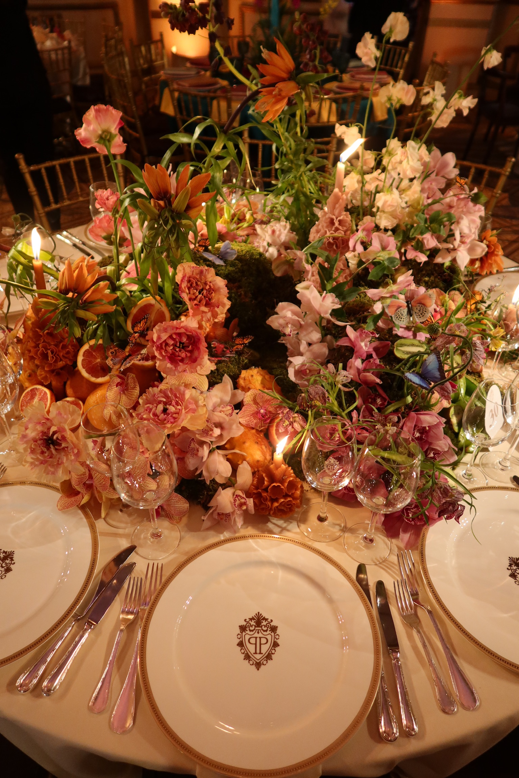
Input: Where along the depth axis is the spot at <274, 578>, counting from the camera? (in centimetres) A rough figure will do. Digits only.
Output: 82
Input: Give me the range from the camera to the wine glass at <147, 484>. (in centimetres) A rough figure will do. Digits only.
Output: 83
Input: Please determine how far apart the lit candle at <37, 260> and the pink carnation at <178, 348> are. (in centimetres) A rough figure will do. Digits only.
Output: 25
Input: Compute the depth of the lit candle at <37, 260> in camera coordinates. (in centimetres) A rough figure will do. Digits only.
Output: 92
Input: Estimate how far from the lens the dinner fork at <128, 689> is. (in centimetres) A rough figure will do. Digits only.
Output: 72
